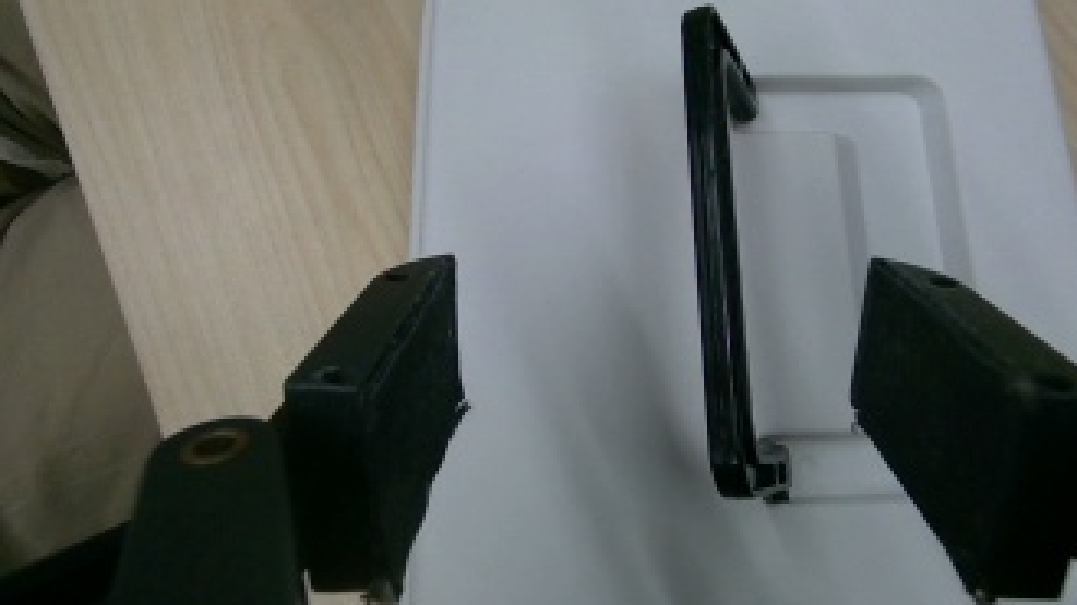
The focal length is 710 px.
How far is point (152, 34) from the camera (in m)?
0.230
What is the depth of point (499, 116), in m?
0.199
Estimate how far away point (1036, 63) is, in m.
0.204
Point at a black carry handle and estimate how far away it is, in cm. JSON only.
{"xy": [751, 466], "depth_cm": 14.2}
